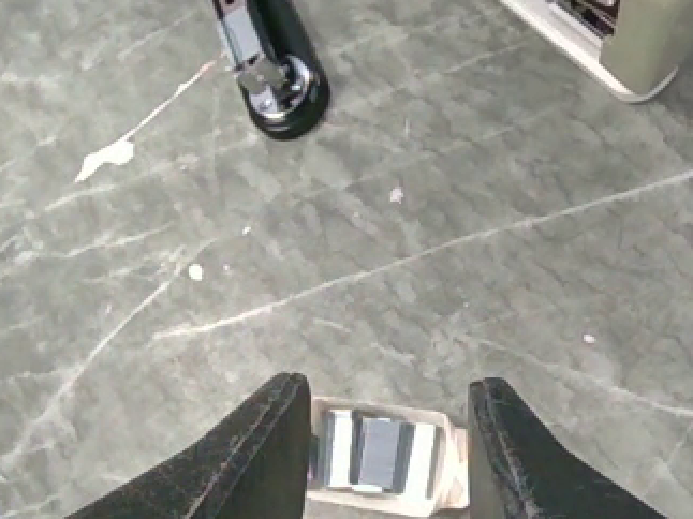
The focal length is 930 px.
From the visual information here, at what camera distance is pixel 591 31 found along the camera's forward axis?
0.338 metres

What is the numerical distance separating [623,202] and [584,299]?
0.038 m

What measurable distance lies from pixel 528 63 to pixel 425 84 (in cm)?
4.3

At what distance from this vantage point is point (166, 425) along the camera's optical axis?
1.277 ft

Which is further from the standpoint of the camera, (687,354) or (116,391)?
(116,391)

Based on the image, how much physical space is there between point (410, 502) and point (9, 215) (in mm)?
256

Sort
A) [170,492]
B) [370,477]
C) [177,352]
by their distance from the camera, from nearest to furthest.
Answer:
[170,492] < [370,477] < [177,352]

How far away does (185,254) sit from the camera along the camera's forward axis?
1.348ft

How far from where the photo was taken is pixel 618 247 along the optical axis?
0.326m

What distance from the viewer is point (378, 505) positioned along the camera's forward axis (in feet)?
1.078

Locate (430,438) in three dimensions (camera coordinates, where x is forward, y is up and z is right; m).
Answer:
(0.329, -0.064, 0.030)

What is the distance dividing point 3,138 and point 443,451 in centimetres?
28.9

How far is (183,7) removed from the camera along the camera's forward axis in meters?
0.456

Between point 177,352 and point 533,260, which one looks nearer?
point 533,260

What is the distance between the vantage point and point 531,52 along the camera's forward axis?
36.5 cm

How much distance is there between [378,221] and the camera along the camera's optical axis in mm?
374

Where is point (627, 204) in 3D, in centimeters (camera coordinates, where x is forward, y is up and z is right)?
(32.9, 2.0, 10.2)

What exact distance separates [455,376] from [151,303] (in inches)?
5.73

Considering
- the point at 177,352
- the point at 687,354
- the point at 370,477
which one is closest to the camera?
the point at 687,354

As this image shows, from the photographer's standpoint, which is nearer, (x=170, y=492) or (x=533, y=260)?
(x=170, y=492)

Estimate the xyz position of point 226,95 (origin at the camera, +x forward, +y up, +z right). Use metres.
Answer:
(0.428, 0.074, -0.053)

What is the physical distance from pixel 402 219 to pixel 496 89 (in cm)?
6.4

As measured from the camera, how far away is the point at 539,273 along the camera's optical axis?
336mm
